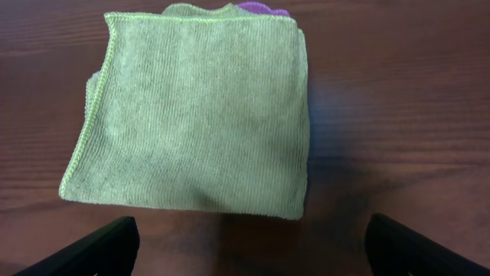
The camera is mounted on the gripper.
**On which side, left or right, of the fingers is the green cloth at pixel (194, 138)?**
left

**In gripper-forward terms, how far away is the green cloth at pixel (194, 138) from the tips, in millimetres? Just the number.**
70

